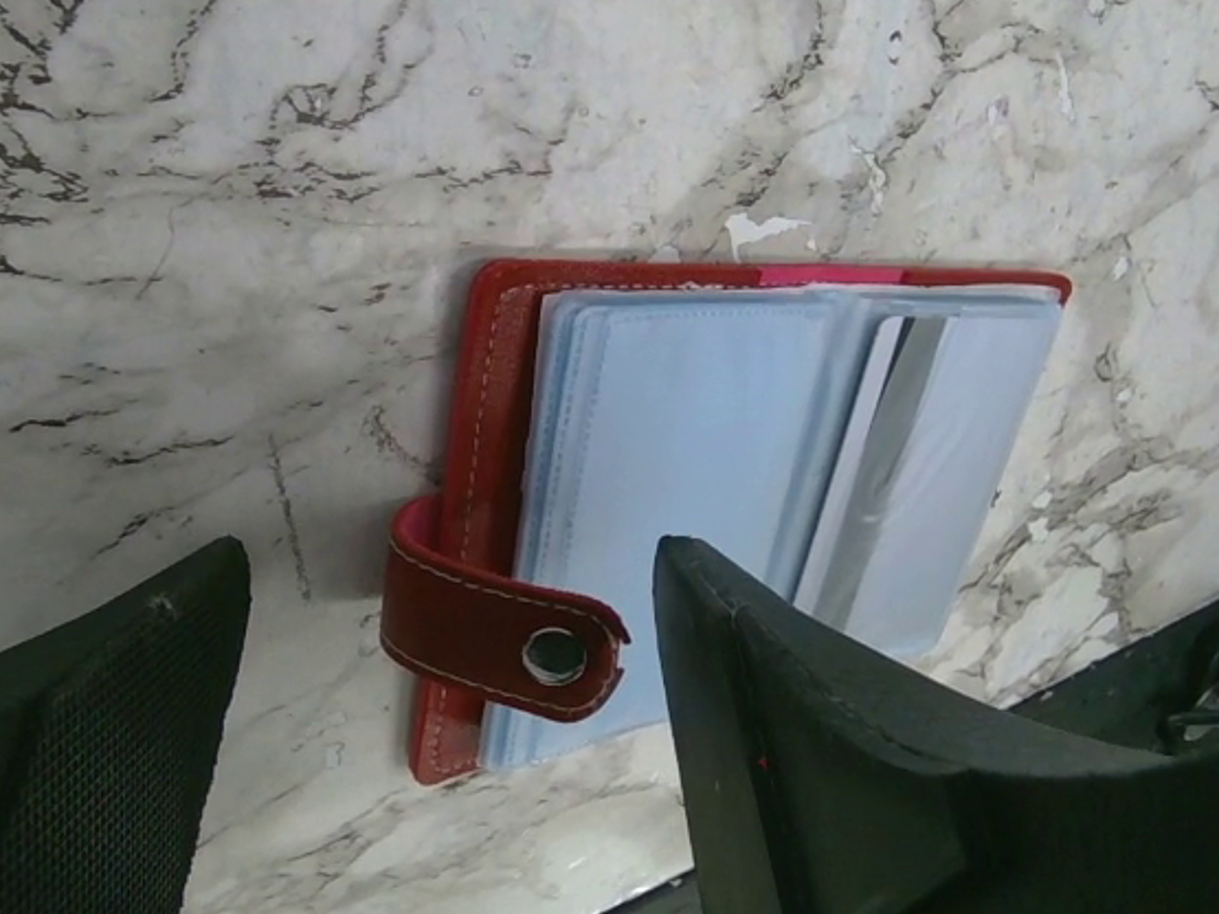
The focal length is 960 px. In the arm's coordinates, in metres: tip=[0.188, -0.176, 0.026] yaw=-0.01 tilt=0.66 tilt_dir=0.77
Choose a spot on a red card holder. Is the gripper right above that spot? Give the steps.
Red card holder: pixel (464, 618)
Spot straight below the gripper: (450, 556)
Gap right in the image ≈ -0.003 m
Gap up in the image ≈ -0.005 m
Image right, in the arm's axes = (cos(yaw), sin(yaw)) = (cos(-0.01), sin(-0.01)) = (1.000, -0.010)
Image up, in the arm's axes = (-sin(yaw), cos(yaw)) = (0.010, 1.000)
Move = gap right * image right + gap up * image up = -0.003 * (1.000, -0.010) + (-0.005) * (0.010, 1.000) = (-0.003, -0.005) m
New position = tip + move = (0.188, -0.176) + (-0.003, -0.005) = (0.185, -0.181) m
Distance to move = sqrt((-0.003)^2 + (-0.005)^2) = 0.006 m
Lined up (within 0.02 m)? 0.006 < 0.02, so yes
